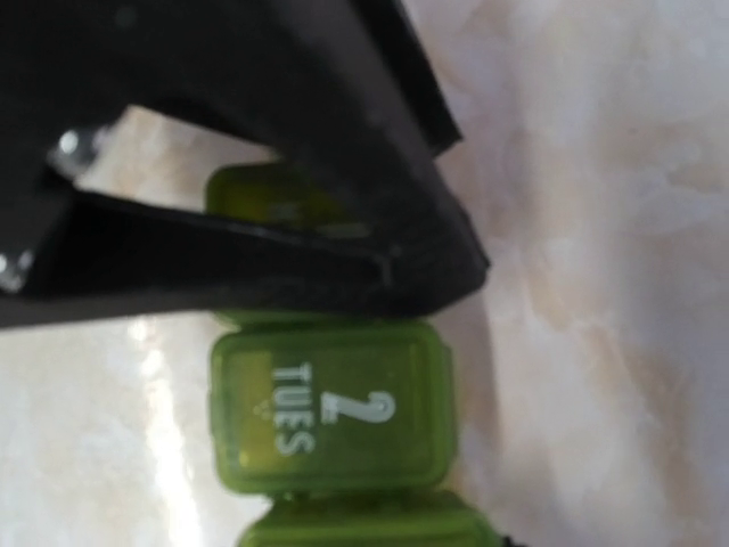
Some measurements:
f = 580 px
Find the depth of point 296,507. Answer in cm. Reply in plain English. Its depth is about 9.3 cm.
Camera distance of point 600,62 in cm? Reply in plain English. It's roughly 12.4 cm from the lens.
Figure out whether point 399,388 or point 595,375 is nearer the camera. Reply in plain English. Point 399,388 is nearer.
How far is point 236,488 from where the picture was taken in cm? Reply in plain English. Maybe 9.6 cm.
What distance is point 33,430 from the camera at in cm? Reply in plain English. Roughly 12.2 cm from the viewpoint.
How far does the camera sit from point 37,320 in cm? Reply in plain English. Roughly 6.6 cm.
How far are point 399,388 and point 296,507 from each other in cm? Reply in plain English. The distance is about 2.7 cm.
